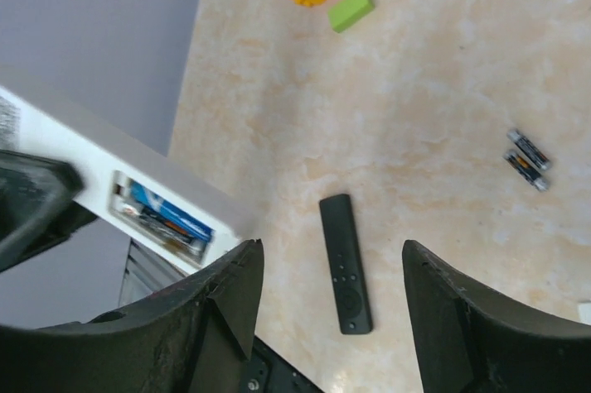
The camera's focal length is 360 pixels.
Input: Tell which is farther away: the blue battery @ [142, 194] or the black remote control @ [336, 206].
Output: The black remote control
